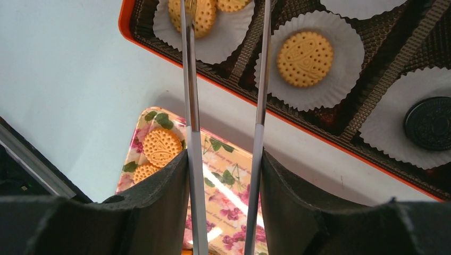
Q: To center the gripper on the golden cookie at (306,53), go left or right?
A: right
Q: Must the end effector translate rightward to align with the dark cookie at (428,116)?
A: yes
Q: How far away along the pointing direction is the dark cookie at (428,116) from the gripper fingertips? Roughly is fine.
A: 5 cm
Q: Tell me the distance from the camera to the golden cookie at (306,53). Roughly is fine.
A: 20 cm
